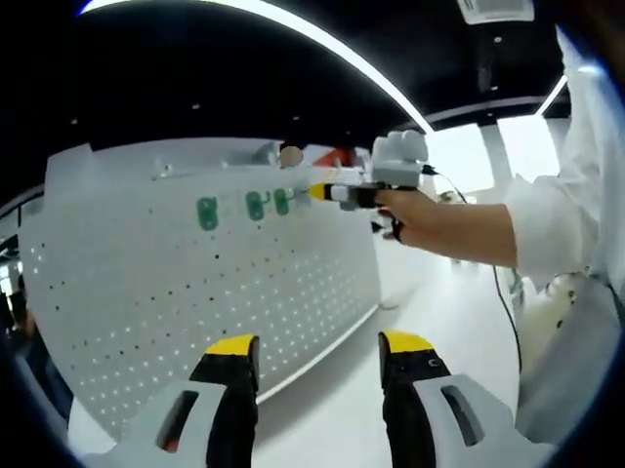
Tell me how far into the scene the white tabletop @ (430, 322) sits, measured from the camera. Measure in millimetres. about 388 millimetres
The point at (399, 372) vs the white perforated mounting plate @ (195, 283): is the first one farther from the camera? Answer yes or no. no
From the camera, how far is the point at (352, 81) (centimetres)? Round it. about 237 centimetres
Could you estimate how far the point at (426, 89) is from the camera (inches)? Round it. about 103 inches
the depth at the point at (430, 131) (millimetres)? about 4052 millimetres
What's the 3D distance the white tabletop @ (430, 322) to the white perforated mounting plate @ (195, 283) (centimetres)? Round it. about 46 centimetres
